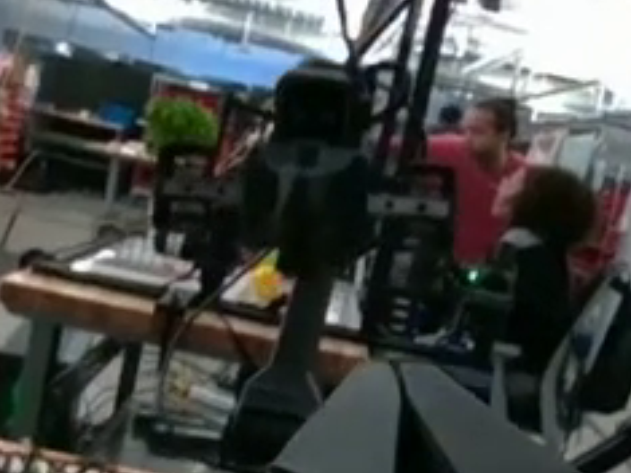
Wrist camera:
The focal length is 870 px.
What's the depth of the surface at 304,380 in this frame?
Options: 4.73 m | 2.59 m | 0.77 m | 1.41 m
0.77 m
What's the depth of the surface at 116,55 in this frame?
Options: 9.20 m | 23.59 m | 5.75 m | 14.73 m
5.75 m
What's the depth of the surface at 312,232 in this frame?
Options: 0.79 m | 1.59 m | 1.12 m | 0.56 m
0.56 m
What's the depth of the surface at 508,52 in this frame?
Options: 5.46 m | 10.94 m
5.46 m
What's the depth of the surface at 9,361 in this frame?
Options: 3.55 m | 1.57 m | 2.36 m | 5.34 m
2.36 m
What's the depth of the surface at 385,202 in this frame?
Options: 0.83 m | 0.38 m | 1.22 m | 0.56 m
0.56 m
